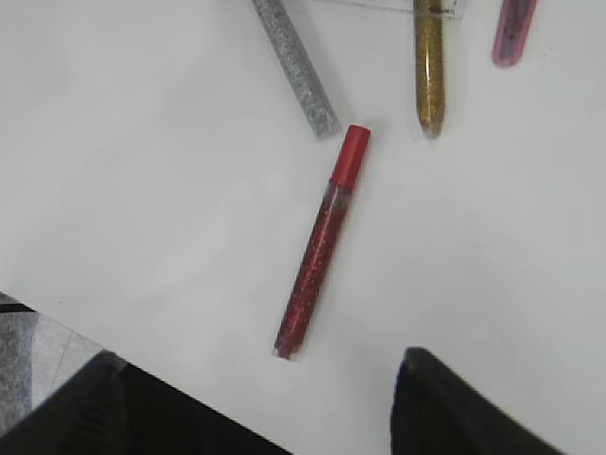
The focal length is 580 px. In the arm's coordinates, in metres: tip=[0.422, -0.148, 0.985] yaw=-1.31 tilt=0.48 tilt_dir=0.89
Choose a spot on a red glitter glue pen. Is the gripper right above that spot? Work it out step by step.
Red glitter glue pen: pixel (336, 201)
Where the gripper would land: (357, 274)
Error right in the picture ≈ -0.010 m
Error up in the picture ≈ 0.040 m
Picture right, in the arm's axes = (cos(yaw), sin(yaw)) = (cos(-1.31), sin(-1.31)) = (0.258, -0.966)
Picture up, in the arm's axes = (-sin(yaw), cos(yaw)) = (0.966, 0.258)
Move = error right × picture right + error up × picture up = -0.010 × (0.258, -0.966) + 0.040 × (0.966, 0.258) = (0.036, 0.020) m
Target = tip + move = (0.422, -0.148) + (0.036, 0.020) = (0.458, -0.128) m
Length of the move = √(0.036² + 0.020²) = 0.041 m
Lined up (within 0.02 m)? 0.041 ≥ 0.02, so no
